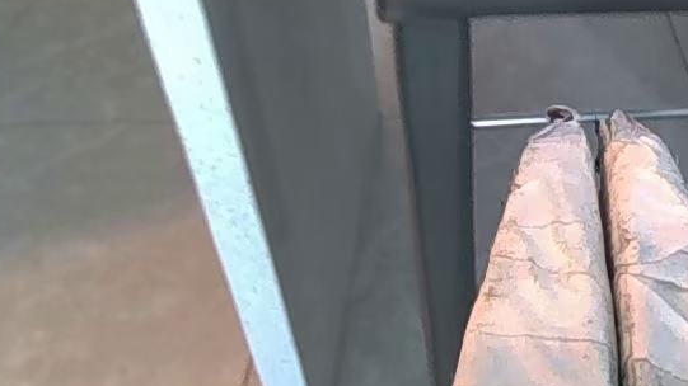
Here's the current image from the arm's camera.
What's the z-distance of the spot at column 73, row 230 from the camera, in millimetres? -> about 1204 millimetres
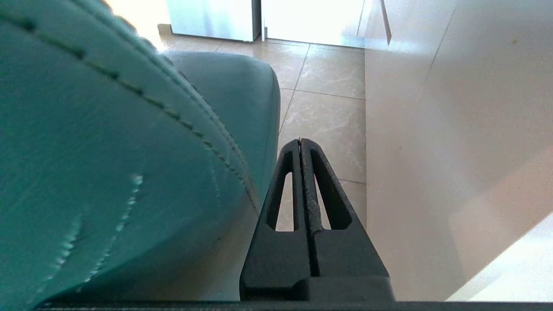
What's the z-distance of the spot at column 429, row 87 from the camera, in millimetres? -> about 487 millimetres
